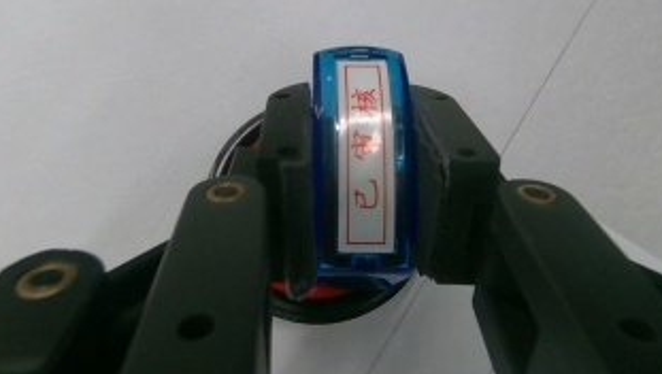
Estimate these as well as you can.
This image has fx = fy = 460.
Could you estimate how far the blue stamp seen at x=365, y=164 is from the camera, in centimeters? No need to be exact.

10cm

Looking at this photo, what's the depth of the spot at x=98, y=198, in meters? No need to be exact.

0.15m

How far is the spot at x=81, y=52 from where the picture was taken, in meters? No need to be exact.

0.16m

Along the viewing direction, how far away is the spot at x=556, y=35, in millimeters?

166mm

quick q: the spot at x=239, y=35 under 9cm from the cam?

no

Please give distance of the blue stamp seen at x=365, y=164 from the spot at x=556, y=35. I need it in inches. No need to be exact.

4in

